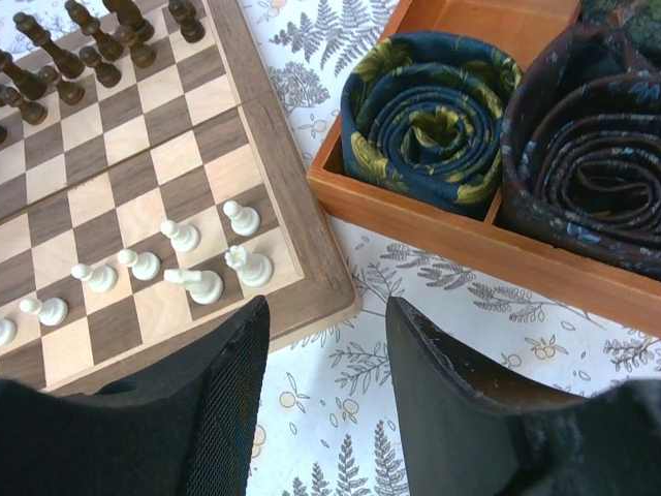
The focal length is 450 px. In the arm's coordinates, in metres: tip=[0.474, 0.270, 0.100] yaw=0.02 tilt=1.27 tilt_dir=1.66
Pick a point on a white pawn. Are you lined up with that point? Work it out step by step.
White pawn: pixel (243, 216)
Where the gripper would land, going straight down: (372, 352)
Gap right in the image ≈ -0.060 m
Gap up in the image ≈ 0.067 m
Image right, in the arm's axes = (cos(yaw), sin(yaw)) = (cos(0.02), sin(0.02)) = (1.000, 0.020)
Image up, in the arm's axes = (-sin(yaw), cos(yaw)) = (-0.020, 1.000)
Move = gap right × image right + gap up × image up = -0.060 × (1.000, 0.020) + 0.067 × (-0.020, 1.000) = (-0.061, 0.066) m
Goal = tip + move = (0.474, 0.270) + (-0.061, 0.066) = (0.413, 0.336) m
Length of the move = √((-0.061)² + 0.066²) = 0.090 m
Lined up (within 0.02 m)? 0.090 ≥ 0.02, so no
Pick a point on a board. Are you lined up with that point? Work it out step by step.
Board: pixel (169, 145)
Where the gripper would land, going straight down: (372, 352)
Gap right in the image ≈ -0.117 m
Gap up in the image ≈ 0.128 m
Image right, in the arm's axes = (cos(yaw), sin(yaw)) = (cos(0.02), sin(0.02)) = (1.000, 0.020)
Image up, in the arm's axes = (-sin(yaw), cos(yaw)) = (-0.020, 1.000)
Move = gap right × image right + gap up × image up = -0.117 × (1.000, 0.020) + 0.128 × (-0.020, 1.000) = (-0.120, 0.126) m
Goal = tip + move = (0.474, 0.270) + (-0.120, 0.126) = (0.354, 0.396) m
Length of the move = √((-0.120)² + 0.126²) = 0.174 m
Lined up (within 0.02 m)? 0.174 ≥ 0.02, so no
